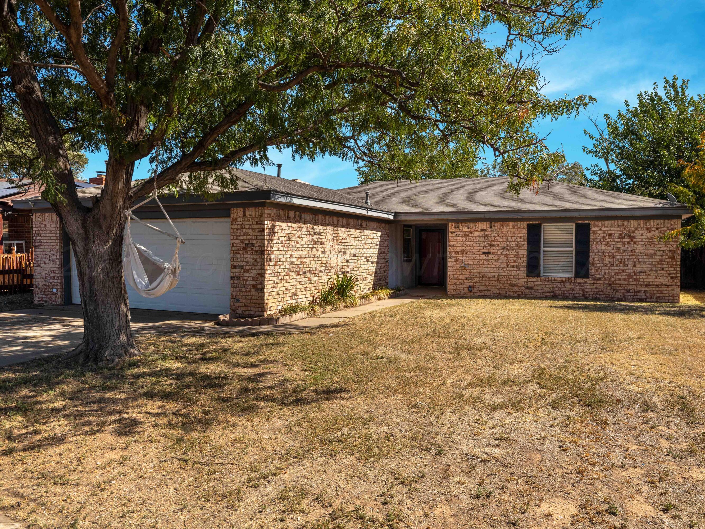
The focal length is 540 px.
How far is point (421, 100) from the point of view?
716 cm

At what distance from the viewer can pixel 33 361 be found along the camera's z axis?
24.3ft

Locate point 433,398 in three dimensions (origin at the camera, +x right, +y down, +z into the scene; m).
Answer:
(0.89, 1.48, 5.92)

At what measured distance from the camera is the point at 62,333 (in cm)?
965

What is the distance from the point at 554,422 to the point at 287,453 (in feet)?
8.52

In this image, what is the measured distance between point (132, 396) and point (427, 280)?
16.0 metres

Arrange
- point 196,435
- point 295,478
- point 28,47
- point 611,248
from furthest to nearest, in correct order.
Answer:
point 611,248 > point 28,47 > point 196,435 > point 295,478

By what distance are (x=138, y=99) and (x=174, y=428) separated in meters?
4.17

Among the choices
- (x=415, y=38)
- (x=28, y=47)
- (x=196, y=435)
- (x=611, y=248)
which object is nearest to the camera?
(x=196, y=435)

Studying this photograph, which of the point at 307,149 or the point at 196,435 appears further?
the point at 307,149

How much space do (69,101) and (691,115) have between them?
2597cm

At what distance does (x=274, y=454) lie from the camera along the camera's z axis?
14.4 ft

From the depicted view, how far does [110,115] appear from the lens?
6.84 metres

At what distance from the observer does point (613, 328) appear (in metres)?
10.4

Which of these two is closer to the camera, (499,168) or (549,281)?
(499,168)

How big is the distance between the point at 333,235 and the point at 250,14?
745 cm

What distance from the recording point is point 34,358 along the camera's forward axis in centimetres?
759

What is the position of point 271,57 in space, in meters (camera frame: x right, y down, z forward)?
(-1.20, -3.08, 7.93)

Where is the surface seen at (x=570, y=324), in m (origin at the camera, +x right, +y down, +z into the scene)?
(4.38, 1.20, 10.87)

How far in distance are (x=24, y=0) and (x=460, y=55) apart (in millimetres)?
6028

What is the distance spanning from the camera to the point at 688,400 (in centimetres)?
581

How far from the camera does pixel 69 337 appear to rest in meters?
9.25

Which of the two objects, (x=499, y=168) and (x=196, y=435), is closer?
(x=196, y=435)
